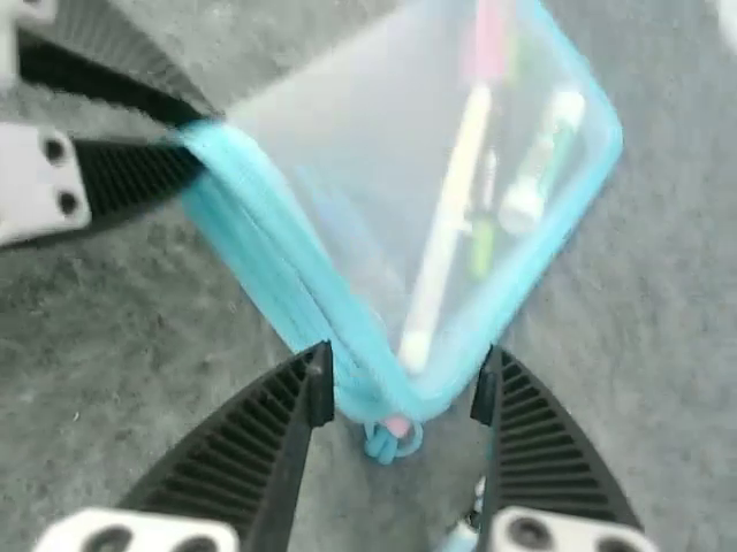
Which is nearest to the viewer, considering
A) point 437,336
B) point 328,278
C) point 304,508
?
point 328,278

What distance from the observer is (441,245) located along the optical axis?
23.9cm

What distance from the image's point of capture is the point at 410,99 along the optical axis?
25.0 cm

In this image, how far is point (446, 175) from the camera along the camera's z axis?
24.8 cm

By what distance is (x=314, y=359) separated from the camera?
0.124 meters

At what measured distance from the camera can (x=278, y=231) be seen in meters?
0.162

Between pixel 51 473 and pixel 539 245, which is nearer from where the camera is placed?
pixel 51 473

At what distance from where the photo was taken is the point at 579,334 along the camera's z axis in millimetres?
255

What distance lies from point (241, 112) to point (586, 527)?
0.200m

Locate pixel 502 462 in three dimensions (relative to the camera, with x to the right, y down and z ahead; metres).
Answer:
(0.022, 0.033, 0.091)

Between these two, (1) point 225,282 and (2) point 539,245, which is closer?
(1) point 225,282

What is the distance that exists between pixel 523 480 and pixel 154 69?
140 millimetres

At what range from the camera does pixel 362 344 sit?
0.162 m

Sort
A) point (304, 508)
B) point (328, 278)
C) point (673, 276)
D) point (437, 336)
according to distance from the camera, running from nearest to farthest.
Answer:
point (328, 278) < point (304, 508) < point (437, 336) < point (673, 276)

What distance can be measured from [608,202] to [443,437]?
0.519 ft

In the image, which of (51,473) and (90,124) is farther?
(90,124)

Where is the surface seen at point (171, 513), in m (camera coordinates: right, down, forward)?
(-0.030, 0.034, 0.075)

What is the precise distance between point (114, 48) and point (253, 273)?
0.286 ft

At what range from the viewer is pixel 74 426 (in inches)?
6.96

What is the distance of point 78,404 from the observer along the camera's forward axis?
0.587 ft

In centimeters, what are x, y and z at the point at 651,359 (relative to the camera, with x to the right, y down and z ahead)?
(13.9, 4.2, 26.7)

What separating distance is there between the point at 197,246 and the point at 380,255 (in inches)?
2.97

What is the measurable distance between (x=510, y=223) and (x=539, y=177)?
0.034 meters
